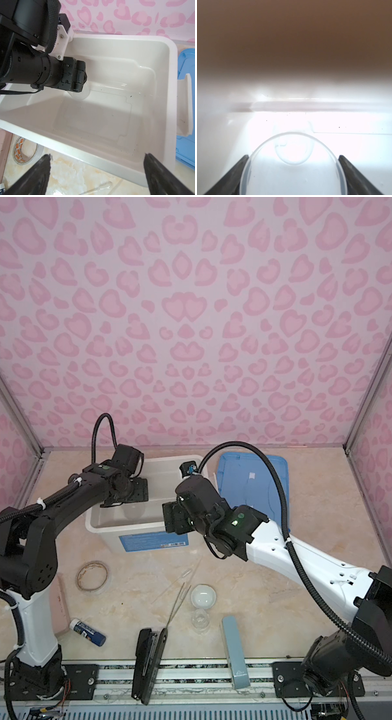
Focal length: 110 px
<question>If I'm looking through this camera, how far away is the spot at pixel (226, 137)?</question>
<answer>About 17.3 centimeters</answer>
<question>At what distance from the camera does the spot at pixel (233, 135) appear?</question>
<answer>About 17.3 centimeters</answer>
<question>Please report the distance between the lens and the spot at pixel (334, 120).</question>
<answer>About 16.9 centimeters</answer>
